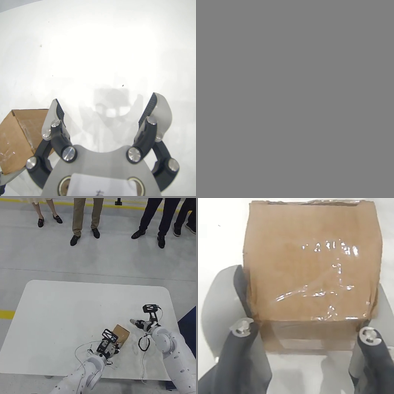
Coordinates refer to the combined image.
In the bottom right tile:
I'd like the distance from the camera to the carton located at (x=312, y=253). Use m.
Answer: Looks like 0.112 m.
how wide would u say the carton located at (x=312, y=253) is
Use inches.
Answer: Best guess: 2.8 in.
